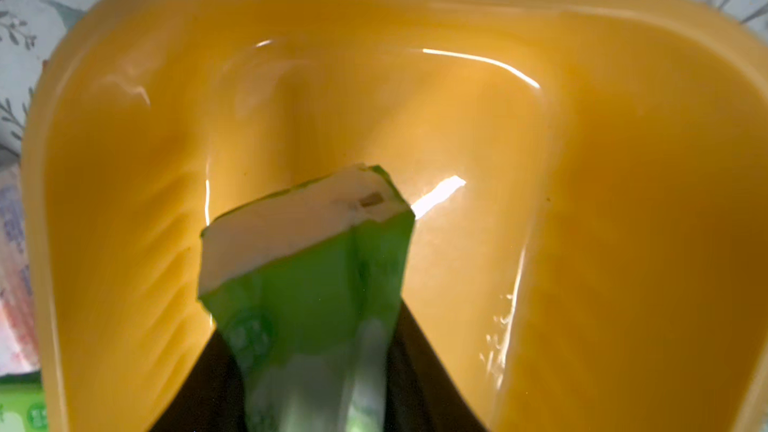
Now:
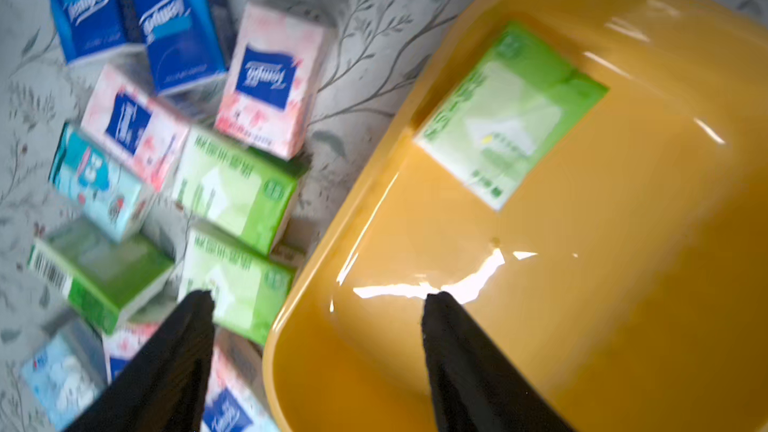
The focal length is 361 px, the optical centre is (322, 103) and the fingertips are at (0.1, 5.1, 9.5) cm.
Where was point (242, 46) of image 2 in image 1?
out of view
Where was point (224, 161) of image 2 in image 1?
out of view
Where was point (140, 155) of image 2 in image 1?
out of view
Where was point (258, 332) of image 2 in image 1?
out of view
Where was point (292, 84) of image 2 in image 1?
out of view
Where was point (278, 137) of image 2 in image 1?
[2, 355]
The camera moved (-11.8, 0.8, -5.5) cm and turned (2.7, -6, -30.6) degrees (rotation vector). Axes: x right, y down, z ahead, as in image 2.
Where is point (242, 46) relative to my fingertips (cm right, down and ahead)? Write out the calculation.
Same point in image 1: out of view, so can't triangulate
Depth by eye ≈ 21.0 cm
Right of the camera ≈ -4.6 cm
Down from the camera ≈ -3.1 cm
From the fingertips = (right, down, depth) - fingertips = (-4.6, -3.1, 21.0) - (0.1, 5.1, 9.5) = (-4.7, -8.2, 11.5) cm
Between the fingers? no
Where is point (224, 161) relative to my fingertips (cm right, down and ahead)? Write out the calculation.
Same point in image 1: out of view, so can't triangulate
Depth by eye ≈ 21.9 cm
Right of the camera ≈ -5.9 cm
Down from the camera ≈ 3.3 cm
From the fingertips = (right, down, depth) - fingertips = (-5.9, 3.3, 21.9) - (0.1, 5.1, 9.5) = (-6.0, -1.8, 12.4) cm
Between the fingers? no
